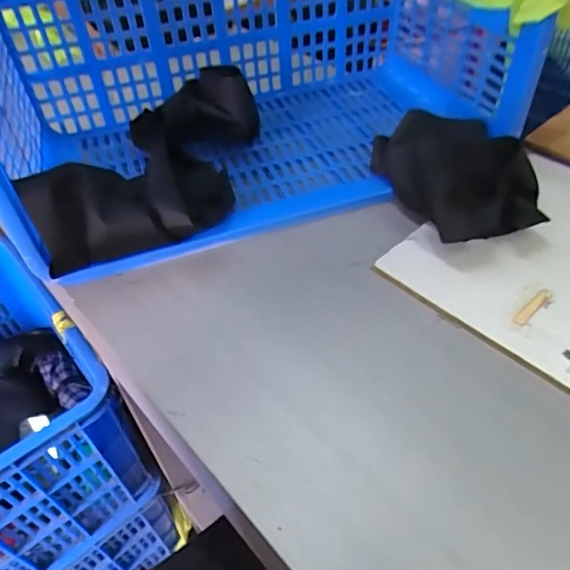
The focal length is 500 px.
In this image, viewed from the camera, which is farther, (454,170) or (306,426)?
(454,170)

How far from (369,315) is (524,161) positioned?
9.57 inches

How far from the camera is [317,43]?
0.78 meters

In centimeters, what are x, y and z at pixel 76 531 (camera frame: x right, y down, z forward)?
(-32.0, 37.9, 77.3)

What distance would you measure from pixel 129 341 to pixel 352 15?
601mm

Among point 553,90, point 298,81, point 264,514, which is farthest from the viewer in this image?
point 553,90

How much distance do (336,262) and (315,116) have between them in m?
0.30

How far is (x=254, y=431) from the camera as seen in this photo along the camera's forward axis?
1.434 ft

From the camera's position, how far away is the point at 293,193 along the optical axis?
646 mm

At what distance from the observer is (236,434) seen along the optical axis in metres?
0.43

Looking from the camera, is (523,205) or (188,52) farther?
(188,52)

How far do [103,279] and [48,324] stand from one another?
465 millimetres

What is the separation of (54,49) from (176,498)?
0.77 meters

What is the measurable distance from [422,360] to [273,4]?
0.57 meters

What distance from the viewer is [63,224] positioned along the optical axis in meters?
0.52

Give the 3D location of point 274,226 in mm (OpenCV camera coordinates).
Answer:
(-12, -71, 604)

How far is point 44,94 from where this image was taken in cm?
69.2

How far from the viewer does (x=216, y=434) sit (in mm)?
436

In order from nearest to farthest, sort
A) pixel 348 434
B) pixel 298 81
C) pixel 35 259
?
pixel 348 434, pixel 35 259, pixel 298 81

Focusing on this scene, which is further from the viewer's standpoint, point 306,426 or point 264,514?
point 306,426

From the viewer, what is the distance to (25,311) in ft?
3.04

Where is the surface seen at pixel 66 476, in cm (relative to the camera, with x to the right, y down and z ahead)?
(-29.2, 25.6, 67.2)

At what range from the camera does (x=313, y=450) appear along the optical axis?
42.8 cm
